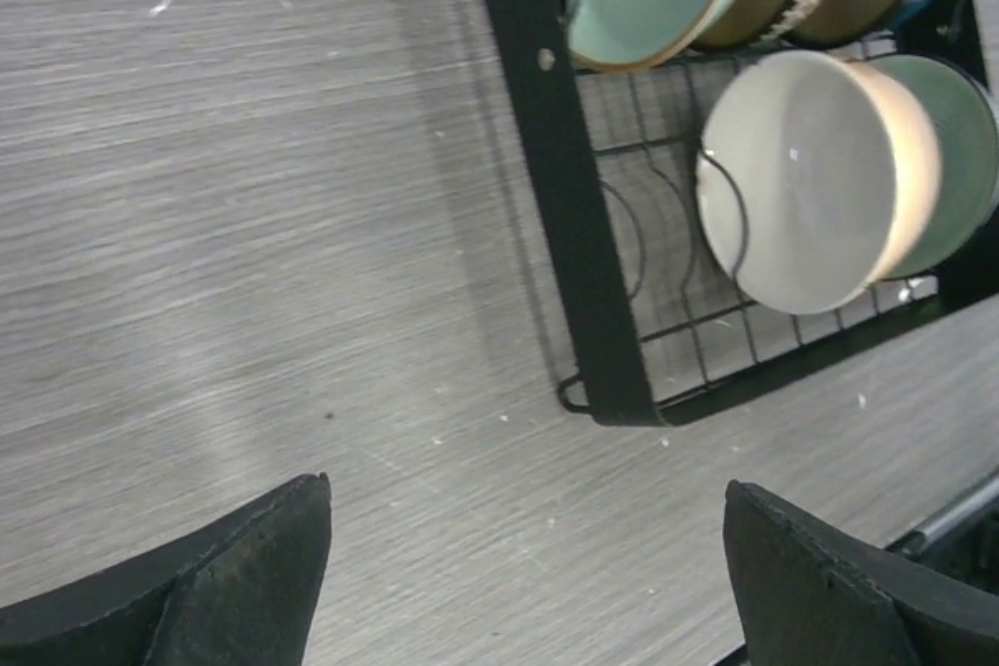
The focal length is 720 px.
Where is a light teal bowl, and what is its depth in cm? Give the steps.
Location: (953, 98)
Endpoints: (935, 60), (950, 256)
Apparent size = sqrt((950 - 935)^2 + (256 - 60)^2) = 197 px
True size: about 9.2 cm
Depth = focal length * true size / apparent size = 720 * 9.2 / 197 = 33.6 cm
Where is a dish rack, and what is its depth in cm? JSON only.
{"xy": [680, 347], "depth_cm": 38.2}
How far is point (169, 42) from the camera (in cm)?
26.7
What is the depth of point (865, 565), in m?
0.091
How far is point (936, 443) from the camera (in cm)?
49.1
